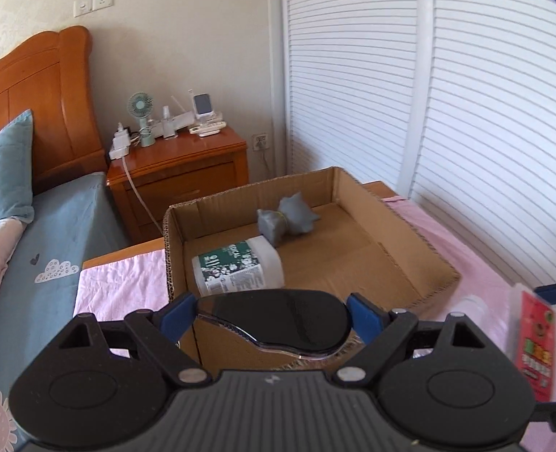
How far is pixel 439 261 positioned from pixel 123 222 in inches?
36.66

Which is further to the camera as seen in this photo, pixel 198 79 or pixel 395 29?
pixel 198 79

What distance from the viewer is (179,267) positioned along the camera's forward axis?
11.16 inches

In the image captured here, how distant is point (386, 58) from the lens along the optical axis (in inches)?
22.92

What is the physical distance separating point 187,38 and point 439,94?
97.1 cm

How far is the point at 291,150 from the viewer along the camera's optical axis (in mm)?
1328

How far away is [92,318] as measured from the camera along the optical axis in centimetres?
8.1

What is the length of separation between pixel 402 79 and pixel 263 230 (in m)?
0.557

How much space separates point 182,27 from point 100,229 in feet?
2.835

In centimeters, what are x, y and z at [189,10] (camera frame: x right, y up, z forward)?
(-35.6, 89.7, 80.4)

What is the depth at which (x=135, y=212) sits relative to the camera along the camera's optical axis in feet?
2.629

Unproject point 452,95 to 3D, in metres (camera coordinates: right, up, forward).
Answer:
(0.371, 0.277, 0.433)

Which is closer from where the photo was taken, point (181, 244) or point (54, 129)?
point (181, 244)

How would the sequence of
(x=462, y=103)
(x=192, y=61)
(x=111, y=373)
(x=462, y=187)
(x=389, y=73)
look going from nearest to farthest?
(x=111, y=373)
(x=462, y=103)
(x=462, y=187)
(x=389, y=73)
(x=192, y=61)

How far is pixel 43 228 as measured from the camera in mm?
548

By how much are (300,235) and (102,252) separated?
0.541 metres

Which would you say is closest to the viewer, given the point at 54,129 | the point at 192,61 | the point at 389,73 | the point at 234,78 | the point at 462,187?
the point at 462,187

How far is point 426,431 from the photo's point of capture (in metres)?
0.037

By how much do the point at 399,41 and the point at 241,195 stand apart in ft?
1.887

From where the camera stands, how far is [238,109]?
3.817 feet

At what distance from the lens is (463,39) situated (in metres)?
0.340

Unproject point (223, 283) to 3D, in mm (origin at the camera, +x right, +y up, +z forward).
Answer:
(-50, -53, 240)

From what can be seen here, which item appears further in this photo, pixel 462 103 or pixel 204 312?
pixel 462 103
